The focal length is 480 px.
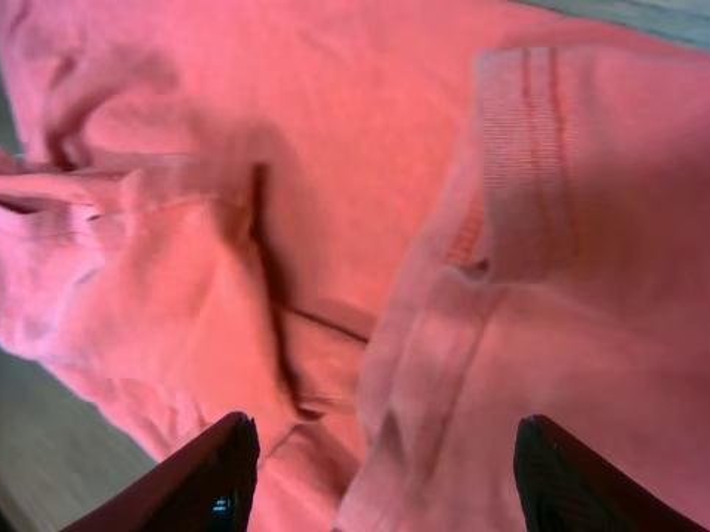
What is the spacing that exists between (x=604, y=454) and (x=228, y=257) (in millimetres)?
124

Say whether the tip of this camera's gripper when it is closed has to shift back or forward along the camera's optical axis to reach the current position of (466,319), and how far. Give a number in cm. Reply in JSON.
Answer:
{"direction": "forward", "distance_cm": 3.6}

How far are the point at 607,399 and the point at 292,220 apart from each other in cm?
11.7

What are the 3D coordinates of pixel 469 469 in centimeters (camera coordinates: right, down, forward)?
(3.3, 5.8, 13.4)

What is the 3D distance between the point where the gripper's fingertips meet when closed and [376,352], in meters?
0.05

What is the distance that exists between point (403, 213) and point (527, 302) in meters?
0.05

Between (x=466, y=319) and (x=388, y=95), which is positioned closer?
(x=466, y=319)

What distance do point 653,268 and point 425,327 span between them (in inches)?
2.39

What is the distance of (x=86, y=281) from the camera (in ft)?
0.62

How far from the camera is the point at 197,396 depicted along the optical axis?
0.18 m

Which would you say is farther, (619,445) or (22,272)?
(22,272)

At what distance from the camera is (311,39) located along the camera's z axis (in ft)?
0.58

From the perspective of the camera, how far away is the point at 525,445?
89mm

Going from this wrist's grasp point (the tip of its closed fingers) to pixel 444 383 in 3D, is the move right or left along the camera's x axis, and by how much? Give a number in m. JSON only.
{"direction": "right", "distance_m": 0.019}

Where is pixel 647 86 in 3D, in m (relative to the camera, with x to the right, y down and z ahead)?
(0.070, -0.043, 0.109)

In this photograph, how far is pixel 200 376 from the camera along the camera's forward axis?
0.561 ft

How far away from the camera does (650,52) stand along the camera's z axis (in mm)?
120

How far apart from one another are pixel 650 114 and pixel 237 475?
12.0 centimetres

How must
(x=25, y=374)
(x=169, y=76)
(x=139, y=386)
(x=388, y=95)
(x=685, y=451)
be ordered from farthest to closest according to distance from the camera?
(x=25, y=374), (x=139, y=386), (x=169, y=76), (x=388, y=95), (x=685, y=451)

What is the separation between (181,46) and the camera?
0.21m

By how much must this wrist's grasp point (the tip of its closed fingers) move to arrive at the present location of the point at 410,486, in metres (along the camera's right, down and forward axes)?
(0.010, 0.029, 0.042)

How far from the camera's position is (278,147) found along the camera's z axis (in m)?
0.19

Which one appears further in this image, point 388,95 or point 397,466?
point 388,95

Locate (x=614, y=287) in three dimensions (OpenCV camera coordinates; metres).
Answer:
(0.066, 0.005, 0.118)

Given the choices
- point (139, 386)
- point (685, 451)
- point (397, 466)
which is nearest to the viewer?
point (685, 451)

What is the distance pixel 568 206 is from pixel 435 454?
77 mm

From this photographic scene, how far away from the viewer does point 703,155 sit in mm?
107
